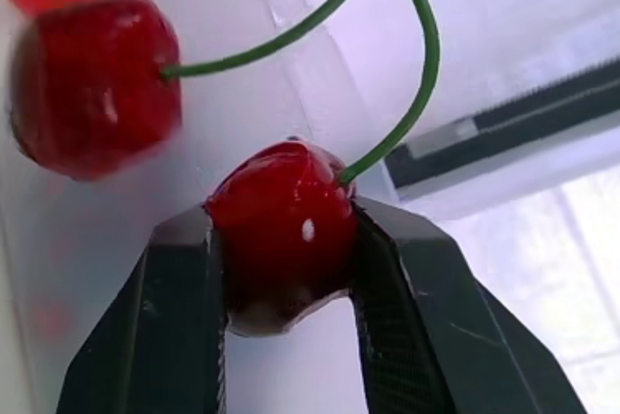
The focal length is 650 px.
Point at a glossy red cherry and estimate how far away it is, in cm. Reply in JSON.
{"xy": [93, 101], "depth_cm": 9.7}
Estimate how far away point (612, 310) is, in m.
0.73
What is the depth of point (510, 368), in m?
0.06
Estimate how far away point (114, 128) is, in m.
0.10
